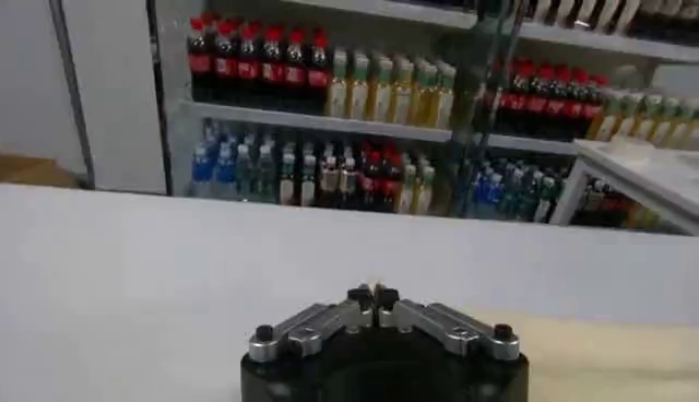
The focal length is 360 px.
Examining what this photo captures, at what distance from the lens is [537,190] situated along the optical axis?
4.512 ft

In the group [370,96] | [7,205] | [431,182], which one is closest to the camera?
[7,205]

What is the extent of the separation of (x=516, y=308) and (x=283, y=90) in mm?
1005

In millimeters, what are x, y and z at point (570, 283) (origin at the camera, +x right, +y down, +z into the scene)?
(254, 90, 413)

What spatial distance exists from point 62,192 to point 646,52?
1.634 metres

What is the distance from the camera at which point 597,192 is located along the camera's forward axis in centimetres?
138.7

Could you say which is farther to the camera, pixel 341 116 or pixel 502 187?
pixel 502 187

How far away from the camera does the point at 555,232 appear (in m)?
0.523

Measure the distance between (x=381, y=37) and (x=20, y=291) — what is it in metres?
1.370

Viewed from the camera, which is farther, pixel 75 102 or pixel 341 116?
pixel 75 102

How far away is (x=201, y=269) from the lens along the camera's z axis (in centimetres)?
35.0

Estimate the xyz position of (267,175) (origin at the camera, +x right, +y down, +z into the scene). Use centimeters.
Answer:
(-29.0, -10.5, 125.2)

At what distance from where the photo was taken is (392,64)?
1172mm

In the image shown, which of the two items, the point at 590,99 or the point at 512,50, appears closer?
the point at 512,50

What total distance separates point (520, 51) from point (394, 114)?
2.127 ft

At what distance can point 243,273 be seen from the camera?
0.352m

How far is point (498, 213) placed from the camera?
4.607 ft

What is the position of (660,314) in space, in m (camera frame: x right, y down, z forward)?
(0.333, 0.117, 0.384)

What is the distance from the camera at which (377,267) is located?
39.2 centimetres

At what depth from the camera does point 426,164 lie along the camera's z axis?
4.415 feet

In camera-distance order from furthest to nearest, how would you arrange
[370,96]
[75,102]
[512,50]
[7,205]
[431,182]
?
[75,102] > [431,182] > [370,96] > [512,50] > [7,205]

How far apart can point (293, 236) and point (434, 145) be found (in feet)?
3.630

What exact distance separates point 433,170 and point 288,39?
25.74 inches
